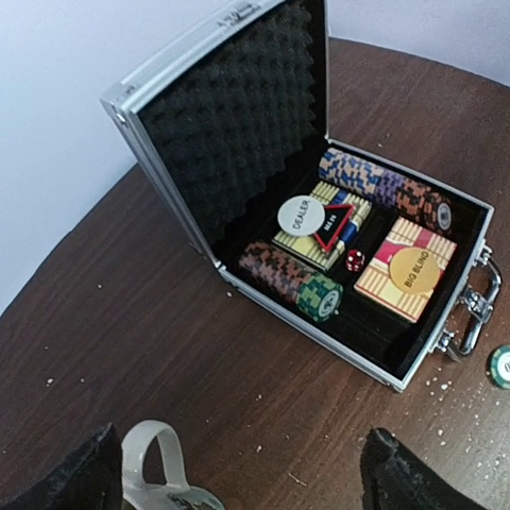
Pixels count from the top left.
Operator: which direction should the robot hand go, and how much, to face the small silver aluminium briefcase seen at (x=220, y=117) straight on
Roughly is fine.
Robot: left: 2 cm and up: 8 cm
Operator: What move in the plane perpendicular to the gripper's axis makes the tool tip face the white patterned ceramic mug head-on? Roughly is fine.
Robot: left: 5 cm and down: 15 cm
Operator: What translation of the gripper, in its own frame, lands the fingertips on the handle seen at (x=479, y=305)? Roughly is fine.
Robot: right: 21 cm, down: 5 cm and forward: 17 cm
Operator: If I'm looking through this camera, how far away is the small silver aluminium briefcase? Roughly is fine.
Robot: about 25 cm
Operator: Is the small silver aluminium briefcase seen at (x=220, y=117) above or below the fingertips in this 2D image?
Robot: above
